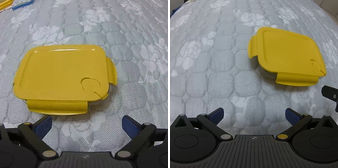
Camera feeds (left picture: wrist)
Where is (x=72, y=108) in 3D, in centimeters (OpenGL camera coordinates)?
(-2.1, -4.3, -22.4)

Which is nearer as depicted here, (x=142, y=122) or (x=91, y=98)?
(x=91, y=98)

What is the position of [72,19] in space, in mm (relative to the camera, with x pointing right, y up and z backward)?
(-47, 270, -483)

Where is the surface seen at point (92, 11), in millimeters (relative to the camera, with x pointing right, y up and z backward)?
(36, 335, -517)

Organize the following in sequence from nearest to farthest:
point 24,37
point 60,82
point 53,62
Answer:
point 60,82 < point 53,62 < point 24,37

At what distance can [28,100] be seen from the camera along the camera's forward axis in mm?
223

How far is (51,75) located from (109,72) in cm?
11.7

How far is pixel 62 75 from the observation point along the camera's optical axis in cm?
25.2

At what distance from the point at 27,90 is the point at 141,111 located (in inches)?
9.91

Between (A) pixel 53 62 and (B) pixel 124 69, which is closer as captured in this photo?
(A) pixel 53 62

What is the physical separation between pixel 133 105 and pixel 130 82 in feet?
0.211

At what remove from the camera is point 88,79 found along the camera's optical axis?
245 millimetres

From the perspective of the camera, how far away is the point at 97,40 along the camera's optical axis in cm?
40.1

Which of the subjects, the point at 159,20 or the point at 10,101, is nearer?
the point at 10,101

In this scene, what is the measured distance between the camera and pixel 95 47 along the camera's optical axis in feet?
0.941

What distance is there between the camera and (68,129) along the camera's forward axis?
252 mm

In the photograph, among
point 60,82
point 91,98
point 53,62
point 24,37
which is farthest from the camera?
point 24,37

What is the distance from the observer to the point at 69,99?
0.723ft

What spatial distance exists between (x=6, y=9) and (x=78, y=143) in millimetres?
953

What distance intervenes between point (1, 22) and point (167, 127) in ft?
2.898

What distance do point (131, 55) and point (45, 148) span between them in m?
0.361

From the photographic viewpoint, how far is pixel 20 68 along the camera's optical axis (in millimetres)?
264

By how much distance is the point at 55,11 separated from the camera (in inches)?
21.20
